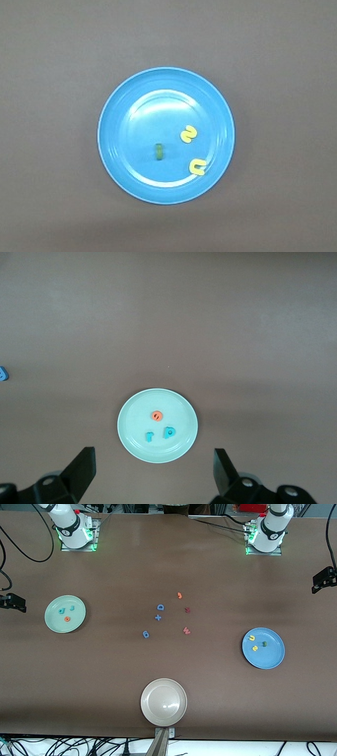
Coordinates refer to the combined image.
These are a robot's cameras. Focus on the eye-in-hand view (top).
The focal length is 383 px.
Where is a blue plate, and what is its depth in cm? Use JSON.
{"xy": [130, 110], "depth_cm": 56.4}
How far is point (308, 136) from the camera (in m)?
0.583
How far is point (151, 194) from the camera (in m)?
0.570
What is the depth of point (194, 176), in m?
0.574
